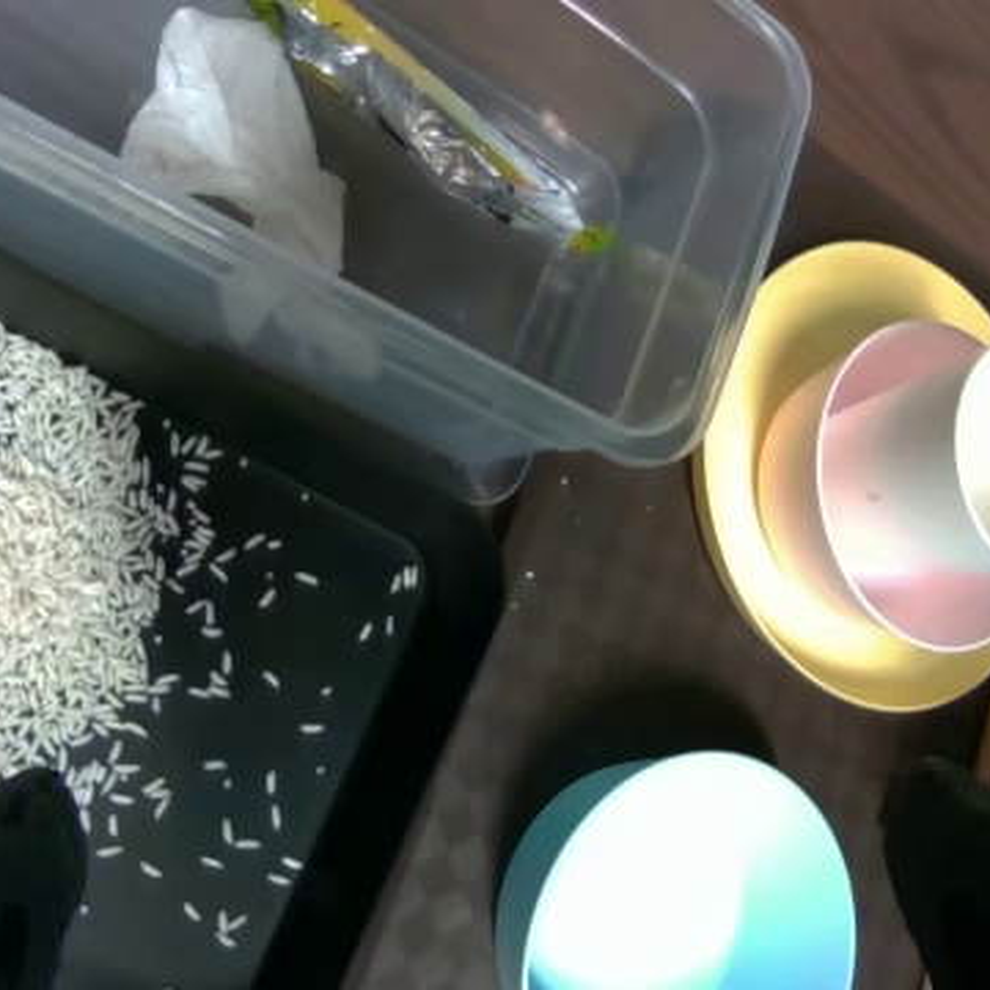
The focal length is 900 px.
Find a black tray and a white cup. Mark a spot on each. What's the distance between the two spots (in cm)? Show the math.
Black tray: at (301, 485), depth ≈ 27.8 cm
White cup: at (974, 455), depth ≈ 29.3 cm
Gap across the image ≈ 21.9 cm
Depth gap = 29.3 − 27.8 = 1.5 cm
Total distance = √(gap across the image² + depth gap²) = √(21.9² + 1.5²) = 22.0 cm
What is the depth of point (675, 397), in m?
0.222
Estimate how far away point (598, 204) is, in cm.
31.7
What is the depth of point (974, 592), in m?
0.329
